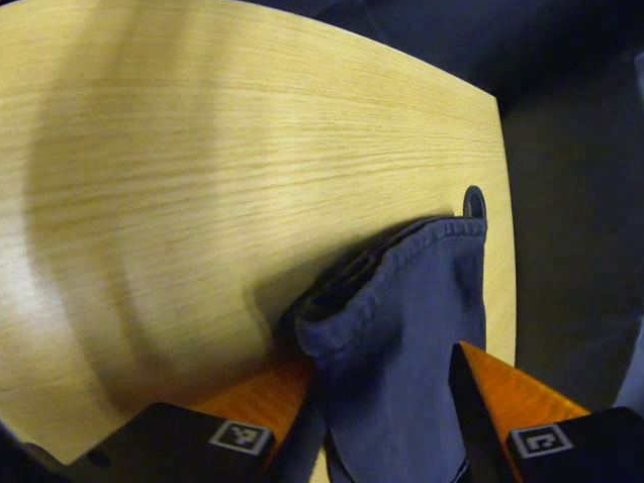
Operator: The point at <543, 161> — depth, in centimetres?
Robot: 31.3cm.
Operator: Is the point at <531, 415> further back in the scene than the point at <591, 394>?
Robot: Nope.
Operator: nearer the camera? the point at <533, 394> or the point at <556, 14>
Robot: The point at <533, 394>.
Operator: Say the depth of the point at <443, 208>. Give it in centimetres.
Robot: 24.0cm.
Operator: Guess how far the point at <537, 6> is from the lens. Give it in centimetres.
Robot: 23.5cm.
